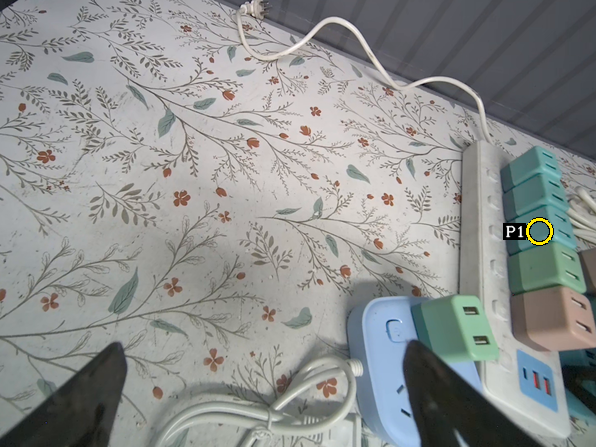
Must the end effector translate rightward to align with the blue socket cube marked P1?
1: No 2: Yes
2
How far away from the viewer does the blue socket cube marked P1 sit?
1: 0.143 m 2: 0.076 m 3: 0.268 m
3
